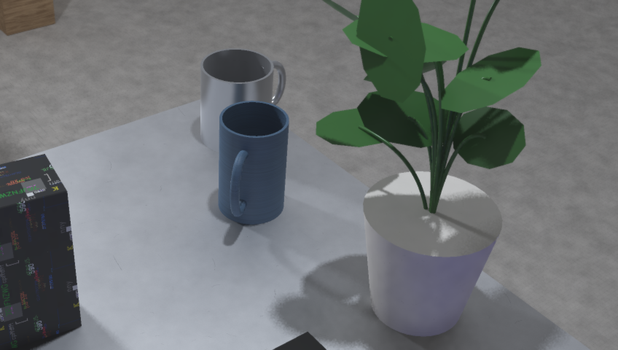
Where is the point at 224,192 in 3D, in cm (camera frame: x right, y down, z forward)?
(-9.4, 1.9, 101.1)

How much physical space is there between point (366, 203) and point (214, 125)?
30.9 cm

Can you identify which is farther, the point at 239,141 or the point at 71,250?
the point at 239,141

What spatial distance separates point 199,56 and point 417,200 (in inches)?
92.86

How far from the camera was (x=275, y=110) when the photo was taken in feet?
3.307

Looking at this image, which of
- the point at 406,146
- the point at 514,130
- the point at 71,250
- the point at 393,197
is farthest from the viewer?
the point at 406,146

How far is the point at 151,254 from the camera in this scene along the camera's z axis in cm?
96.6

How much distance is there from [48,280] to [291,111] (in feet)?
6.879

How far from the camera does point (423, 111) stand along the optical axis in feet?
2.721

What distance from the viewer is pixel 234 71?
1.157 m

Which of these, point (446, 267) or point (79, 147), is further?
point (79, 147)

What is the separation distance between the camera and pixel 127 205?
1032mm

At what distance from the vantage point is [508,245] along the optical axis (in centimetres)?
241.2

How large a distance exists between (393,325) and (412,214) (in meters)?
0.117

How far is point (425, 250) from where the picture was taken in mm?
816

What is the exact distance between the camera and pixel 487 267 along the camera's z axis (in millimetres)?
2334

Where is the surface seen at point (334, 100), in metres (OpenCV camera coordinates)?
(0.083, -0.239, 2.961)

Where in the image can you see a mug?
(252, 161)
